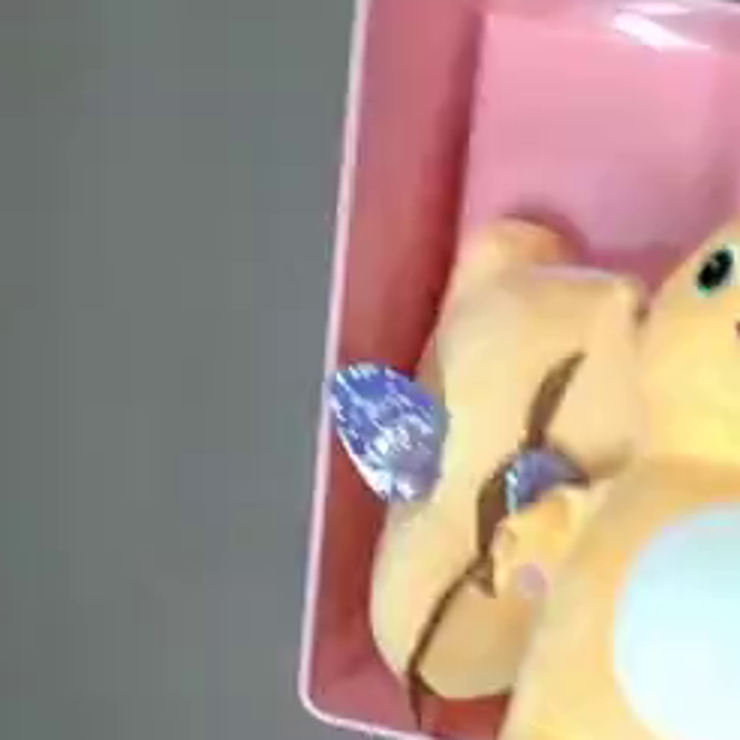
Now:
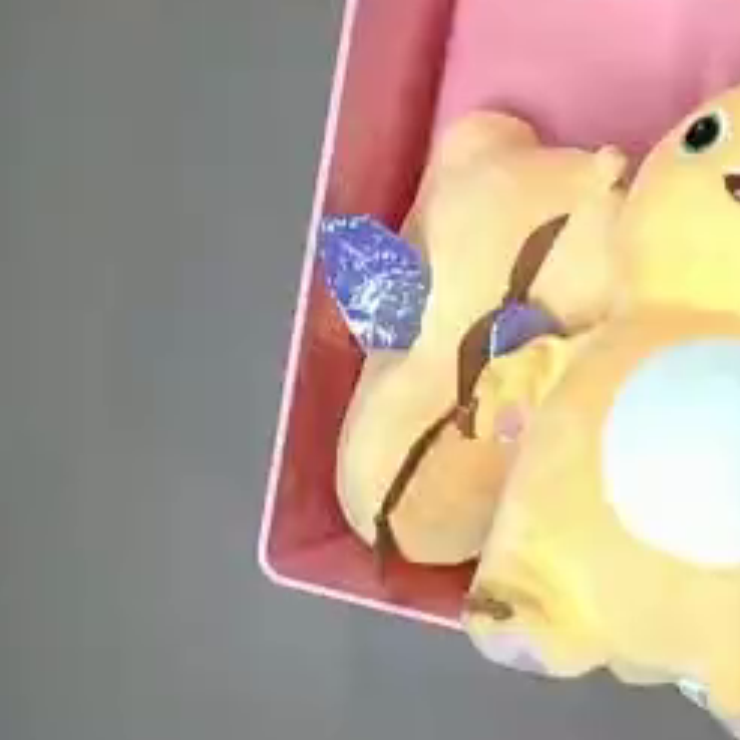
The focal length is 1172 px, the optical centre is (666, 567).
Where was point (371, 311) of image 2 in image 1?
[387, 462]
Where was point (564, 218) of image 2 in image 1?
[581, 355]
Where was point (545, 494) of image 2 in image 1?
[561, 673]
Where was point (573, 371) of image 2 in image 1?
[588, 534]
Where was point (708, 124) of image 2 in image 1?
[722, 260]
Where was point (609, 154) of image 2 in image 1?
[625, 285]
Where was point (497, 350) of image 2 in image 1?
[515, 501]
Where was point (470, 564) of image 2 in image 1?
[513, 689]
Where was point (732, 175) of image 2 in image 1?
out of view
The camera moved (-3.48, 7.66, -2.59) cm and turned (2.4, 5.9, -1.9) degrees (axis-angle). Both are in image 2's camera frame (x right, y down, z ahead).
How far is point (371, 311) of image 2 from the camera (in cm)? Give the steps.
In image 1: (387, 462)
Lens distortion: small
Corrected for the turn = (387, 462) rotated by (-2.4, -5.9, 1.9) degrees = (260, 497)
Parallax in y = 497 - 311 = 186 px
Pixels from centre = 497 - 567 = -70 px
Depth = (focal length × move down - pixels from centre × move ahead) / parallax = (1172 × 7.66 - (-70) × (-2.59)) / 186 = (8977.52 - 181.3) / 186 = 8796.22 / 186 = 47.3 cm
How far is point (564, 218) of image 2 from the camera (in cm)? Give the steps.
In image 1: (581, 355)
Lens distortion: small
Corrected for the turn = (581, 355) rotated by (-2.4, -5.9, 1.9) degrees = (466, 398)
Parallax in y = 398 - 218 = 180 px
Pixels from centre = 398 - 567 = -169 px
Depth = (focal length × move down - pixels from centre × move ahead) / parallax = (1172 × 7.66 - (-169) × (-2.59)) / 180 = (8977.52 - 437.71) / 180 = 8539.81 / 180 = 47.4 cm
